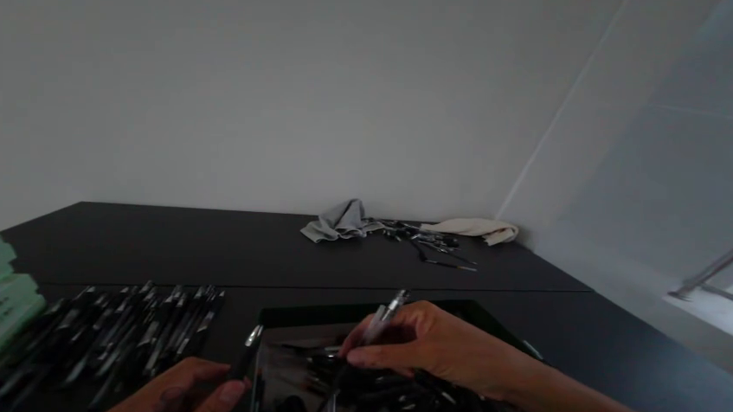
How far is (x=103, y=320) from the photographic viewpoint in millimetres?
300

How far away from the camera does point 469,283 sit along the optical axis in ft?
1.83

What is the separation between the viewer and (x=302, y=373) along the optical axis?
0.899 ft

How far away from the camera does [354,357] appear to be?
17.3cm

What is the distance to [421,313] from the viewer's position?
0.19m

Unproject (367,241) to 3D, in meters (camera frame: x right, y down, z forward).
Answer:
(0.002, 0.127, 0.700)

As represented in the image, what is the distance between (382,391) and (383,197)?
0.80 meters

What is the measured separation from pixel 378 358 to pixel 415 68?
1434 mm

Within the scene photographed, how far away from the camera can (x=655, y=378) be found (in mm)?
452

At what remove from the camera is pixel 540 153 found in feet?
2.81

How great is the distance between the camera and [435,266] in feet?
2.00

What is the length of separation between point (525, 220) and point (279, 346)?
0.80m

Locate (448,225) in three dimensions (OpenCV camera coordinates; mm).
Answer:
(260, 88, 866)

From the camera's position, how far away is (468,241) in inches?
30.57

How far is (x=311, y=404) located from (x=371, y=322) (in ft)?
0.56

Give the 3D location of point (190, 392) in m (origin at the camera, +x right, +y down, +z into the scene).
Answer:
(-0.107, 0.149, 0.137)
